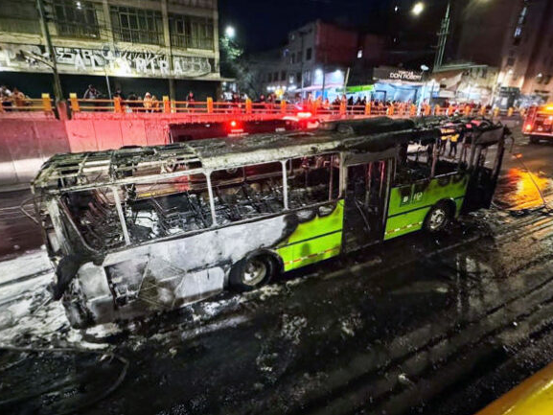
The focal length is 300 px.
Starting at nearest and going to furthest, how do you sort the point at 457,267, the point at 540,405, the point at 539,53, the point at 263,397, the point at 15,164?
the point at 540,405
the point at 263,397
the point at 457,267
the point at 15,164
the point at 539,53

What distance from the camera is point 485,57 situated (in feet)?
129

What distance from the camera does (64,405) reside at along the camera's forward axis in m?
3.86

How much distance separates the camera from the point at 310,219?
19.9 ft

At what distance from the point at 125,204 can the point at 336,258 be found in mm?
5014

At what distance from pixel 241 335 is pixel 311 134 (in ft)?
14.0

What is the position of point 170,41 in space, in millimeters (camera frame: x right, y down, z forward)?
(-8530, -13258, 23866)

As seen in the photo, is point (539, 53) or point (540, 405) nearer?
point (540, 405)

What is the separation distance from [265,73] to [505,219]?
54448 mm

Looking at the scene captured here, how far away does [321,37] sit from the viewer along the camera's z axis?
42.2 m

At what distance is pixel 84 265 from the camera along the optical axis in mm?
4448

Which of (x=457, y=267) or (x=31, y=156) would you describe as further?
(x=31, y=156)

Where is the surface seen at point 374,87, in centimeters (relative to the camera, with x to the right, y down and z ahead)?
(978, -1201, 3031)

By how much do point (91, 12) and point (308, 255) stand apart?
2520cm

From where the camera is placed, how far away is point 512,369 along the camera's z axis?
421 cm

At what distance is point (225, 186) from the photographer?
7.72 meters

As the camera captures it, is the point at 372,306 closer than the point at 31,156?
Yes

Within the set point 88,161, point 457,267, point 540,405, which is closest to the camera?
point 540,405

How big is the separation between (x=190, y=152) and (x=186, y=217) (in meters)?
1.88

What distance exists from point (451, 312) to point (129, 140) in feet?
51.9

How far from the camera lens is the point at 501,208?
9.85 metres

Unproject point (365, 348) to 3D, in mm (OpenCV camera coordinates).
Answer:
(1362, 2161, 4627)

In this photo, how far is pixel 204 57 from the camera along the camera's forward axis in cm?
2549
